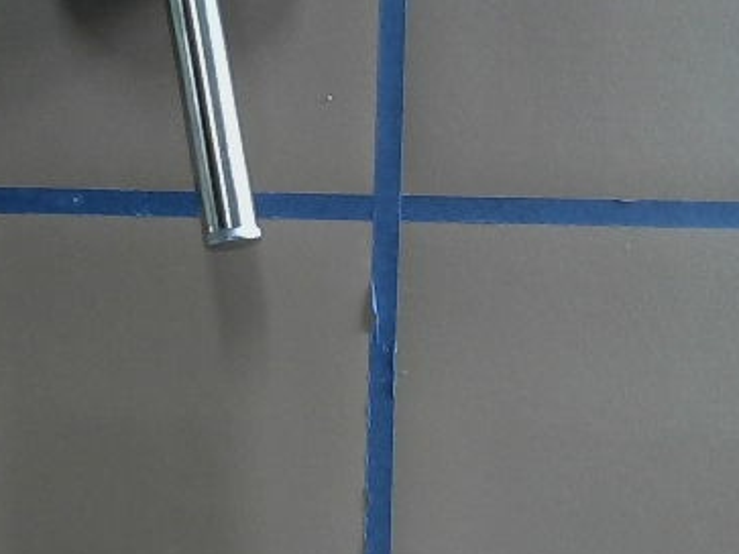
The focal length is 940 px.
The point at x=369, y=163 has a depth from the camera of 35.6 centimeters.
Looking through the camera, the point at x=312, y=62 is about 35.6 centimeters away.
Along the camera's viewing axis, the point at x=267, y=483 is 35.3 centimeters out.
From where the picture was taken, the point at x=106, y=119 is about 35.3 centimeters away.
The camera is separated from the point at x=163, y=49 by 35.4 centimeters.
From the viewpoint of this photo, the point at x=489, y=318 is 35.8 centimeters away.
